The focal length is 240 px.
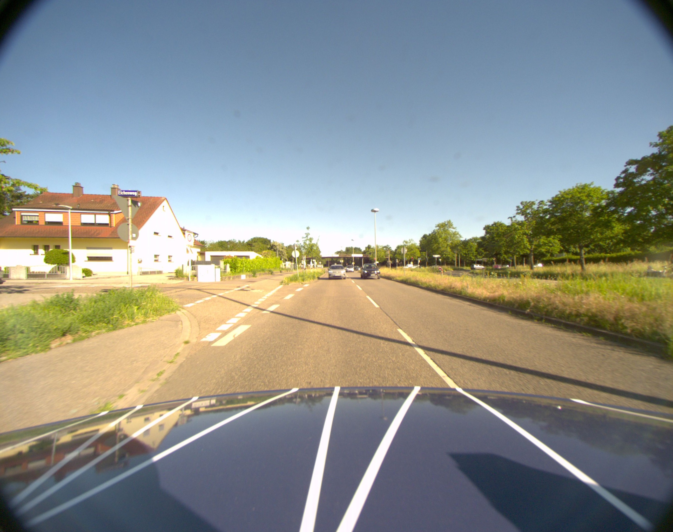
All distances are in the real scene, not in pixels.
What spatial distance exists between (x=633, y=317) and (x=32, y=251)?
33747 millimetres

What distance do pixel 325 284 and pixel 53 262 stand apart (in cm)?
1993

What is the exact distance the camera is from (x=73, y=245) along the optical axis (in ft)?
63.6

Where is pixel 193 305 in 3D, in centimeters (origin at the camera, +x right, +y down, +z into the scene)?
(-532, 137, 869)

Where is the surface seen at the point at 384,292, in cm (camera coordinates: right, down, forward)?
(263, 133, 1321)

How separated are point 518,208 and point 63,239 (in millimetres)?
54020

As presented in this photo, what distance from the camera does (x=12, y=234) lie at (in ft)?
59.7

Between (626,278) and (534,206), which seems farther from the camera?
(534,206)

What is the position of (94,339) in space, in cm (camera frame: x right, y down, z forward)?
(-494, 143, 479)

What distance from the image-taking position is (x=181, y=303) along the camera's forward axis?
9052 mm

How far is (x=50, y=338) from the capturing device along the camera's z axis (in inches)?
163

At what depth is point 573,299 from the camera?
615 cm

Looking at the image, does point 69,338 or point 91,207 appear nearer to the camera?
point 69,338

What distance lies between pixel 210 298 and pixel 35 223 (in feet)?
71.8

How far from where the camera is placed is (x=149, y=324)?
240 inches

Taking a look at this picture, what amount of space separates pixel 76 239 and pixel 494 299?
29.3 metres

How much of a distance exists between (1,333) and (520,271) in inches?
1444

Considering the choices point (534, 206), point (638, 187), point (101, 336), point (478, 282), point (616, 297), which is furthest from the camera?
point (534, 206)

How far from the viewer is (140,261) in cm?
2028

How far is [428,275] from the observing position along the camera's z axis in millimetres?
18667

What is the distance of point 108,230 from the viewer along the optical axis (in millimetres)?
19541

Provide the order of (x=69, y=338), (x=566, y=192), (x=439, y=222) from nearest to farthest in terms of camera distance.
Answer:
(x=69, y=338) < (x=566, y=192) < (x=439, y=222)
